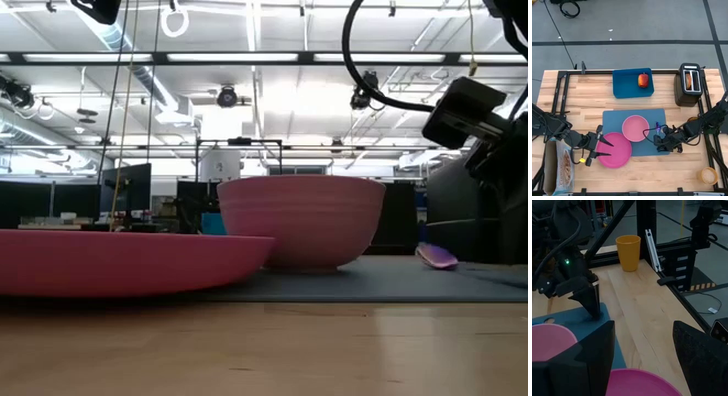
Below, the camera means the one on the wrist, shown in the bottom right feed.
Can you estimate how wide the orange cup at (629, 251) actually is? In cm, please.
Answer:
6.9 centimeters
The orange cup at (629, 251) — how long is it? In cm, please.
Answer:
12.2 centimeters
